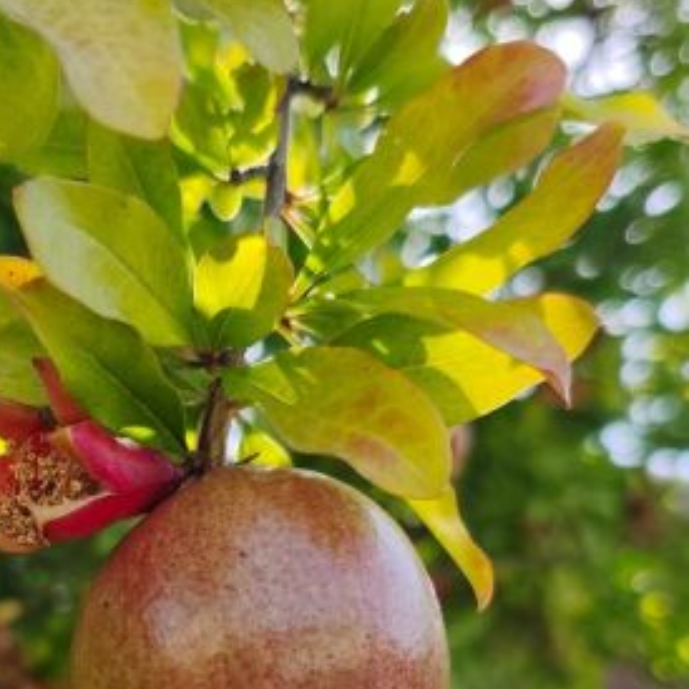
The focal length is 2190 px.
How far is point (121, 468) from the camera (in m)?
0.273
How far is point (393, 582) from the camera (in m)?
0.273
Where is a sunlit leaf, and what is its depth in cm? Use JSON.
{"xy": [81, 6], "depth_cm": 25.2}
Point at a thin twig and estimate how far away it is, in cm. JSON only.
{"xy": [280, 157], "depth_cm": 28.7}
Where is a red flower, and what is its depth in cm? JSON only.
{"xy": [54, 474], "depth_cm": 28.2}
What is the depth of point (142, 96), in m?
0.246
